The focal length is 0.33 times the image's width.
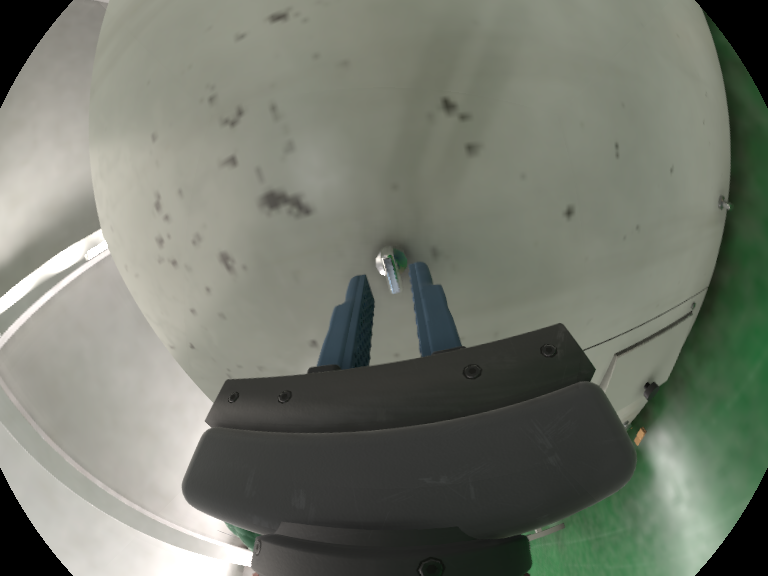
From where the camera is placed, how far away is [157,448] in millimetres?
2260

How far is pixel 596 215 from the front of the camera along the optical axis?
0.153m

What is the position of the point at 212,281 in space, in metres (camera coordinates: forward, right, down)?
(0.190, -0.151, -0.006)

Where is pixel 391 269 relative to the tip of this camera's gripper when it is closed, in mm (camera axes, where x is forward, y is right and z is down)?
(3, 0, -8)

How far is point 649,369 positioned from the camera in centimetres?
24.6

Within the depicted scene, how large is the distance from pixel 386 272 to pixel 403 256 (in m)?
0.022

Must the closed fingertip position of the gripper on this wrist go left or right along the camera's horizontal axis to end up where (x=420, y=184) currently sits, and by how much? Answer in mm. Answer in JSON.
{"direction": "right", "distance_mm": 19}

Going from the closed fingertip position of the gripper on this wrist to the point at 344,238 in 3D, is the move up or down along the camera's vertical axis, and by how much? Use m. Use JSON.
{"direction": "up", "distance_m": 0.031}

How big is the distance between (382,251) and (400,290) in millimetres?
27

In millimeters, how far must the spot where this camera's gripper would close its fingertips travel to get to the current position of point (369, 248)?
36

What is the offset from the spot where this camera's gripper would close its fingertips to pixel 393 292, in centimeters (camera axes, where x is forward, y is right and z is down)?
(1.1, 0.2, 0.6)

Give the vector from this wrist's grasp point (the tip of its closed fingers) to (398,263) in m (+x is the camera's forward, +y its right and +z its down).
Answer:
(0.017, 0.005, -0.013)

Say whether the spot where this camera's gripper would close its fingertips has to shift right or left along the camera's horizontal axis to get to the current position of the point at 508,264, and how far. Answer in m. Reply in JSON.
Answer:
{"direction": "right", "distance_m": 0.091}

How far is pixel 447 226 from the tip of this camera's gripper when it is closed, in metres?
0.056

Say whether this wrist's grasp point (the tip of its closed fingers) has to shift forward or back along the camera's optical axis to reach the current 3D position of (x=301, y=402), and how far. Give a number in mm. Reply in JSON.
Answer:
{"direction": "back", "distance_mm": 92}

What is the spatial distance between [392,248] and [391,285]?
0.086 ft

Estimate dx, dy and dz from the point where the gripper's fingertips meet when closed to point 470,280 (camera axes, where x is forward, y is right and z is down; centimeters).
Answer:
(3.4, 6.2, -0.3)

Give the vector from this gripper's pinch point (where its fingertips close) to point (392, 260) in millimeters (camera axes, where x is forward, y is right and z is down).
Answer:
(0, 1, -14)

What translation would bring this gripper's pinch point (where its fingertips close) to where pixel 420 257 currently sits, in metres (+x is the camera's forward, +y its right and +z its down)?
(0.025, 0.022, -0.019)

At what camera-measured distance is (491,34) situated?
0.311ft
